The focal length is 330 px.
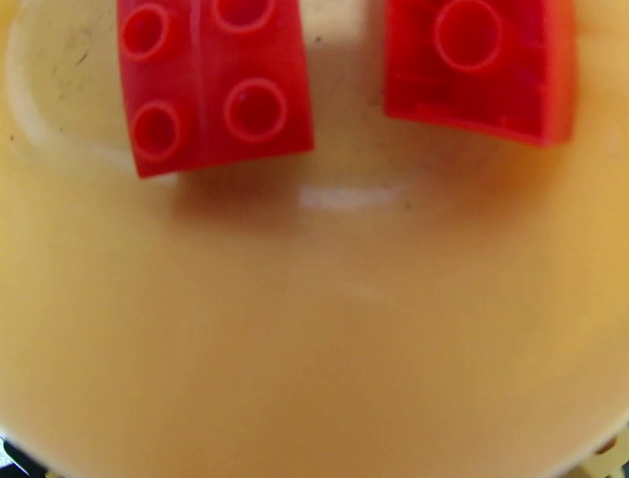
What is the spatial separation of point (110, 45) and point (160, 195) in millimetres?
39

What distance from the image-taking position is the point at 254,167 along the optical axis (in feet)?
0.218

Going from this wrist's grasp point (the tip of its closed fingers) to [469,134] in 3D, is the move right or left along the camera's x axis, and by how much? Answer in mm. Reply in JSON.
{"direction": "right", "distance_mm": 29}

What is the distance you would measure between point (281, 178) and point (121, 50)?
0.135ft

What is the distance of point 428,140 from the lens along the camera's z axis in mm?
66

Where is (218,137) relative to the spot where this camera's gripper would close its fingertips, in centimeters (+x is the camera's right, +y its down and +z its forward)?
(-1.9, -6.3, -4.3)

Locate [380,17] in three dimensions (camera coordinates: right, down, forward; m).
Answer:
(0.011, -0.043, 0.056)

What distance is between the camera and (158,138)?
4.7cm

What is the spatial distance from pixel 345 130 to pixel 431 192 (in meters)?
0.022

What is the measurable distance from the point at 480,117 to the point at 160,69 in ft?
0.167

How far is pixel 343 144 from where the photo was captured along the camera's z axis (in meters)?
0.066

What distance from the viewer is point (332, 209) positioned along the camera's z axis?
0.220 ft

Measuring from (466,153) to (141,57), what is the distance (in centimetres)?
6.5

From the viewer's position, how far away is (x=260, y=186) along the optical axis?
67 millimetres

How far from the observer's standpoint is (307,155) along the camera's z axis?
0.066 meters

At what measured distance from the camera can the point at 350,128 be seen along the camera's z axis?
0.214 feet

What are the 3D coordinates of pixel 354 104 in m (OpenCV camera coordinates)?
(0.006, -0.025, 0.063)

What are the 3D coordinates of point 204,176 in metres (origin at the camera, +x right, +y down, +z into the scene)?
(-0.025, -0.011, 0.064)

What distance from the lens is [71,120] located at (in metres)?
0.056

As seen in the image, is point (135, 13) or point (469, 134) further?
point (469, 134)

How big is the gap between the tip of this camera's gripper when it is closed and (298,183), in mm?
63

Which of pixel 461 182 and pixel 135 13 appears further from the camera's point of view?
pixel 461 182

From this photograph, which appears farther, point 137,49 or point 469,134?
point 469,134
